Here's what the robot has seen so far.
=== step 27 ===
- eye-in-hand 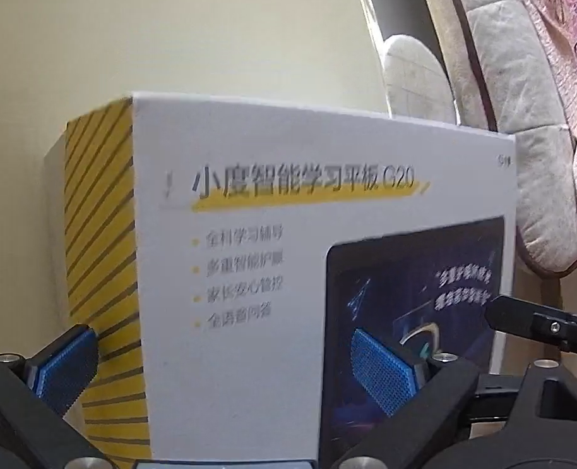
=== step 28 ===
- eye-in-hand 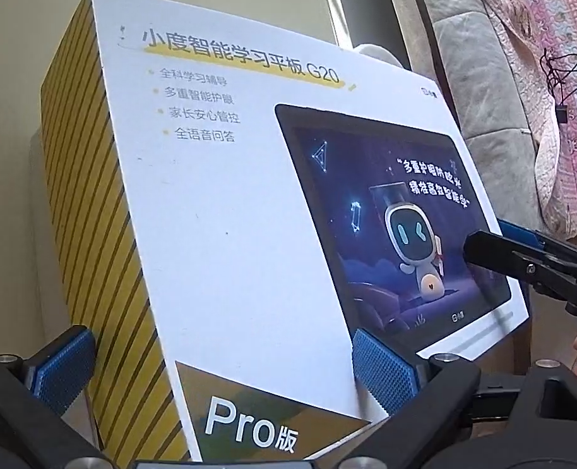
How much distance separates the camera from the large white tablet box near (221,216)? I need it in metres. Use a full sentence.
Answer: Seen from the camera, the large white tablet box near (221,216) lies at a depth of 0.145 m.
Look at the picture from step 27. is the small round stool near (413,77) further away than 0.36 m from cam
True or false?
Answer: True
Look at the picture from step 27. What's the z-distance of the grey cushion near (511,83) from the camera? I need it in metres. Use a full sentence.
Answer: The grey cushion near (511,83) has a depth from the camera of 0.770 m.
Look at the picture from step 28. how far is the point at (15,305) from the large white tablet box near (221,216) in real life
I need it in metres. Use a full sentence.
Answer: The actual distance between the large white tablet box near (221,216) and the point at (15,305) is close to 0.159 m.
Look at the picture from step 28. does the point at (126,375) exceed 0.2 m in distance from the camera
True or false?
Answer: False
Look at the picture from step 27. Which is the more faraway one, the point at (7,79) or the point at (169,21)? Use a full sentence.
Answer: Of the pair the point at (7,79) and the point at (169,21), the one farther out is the point at (169,21).
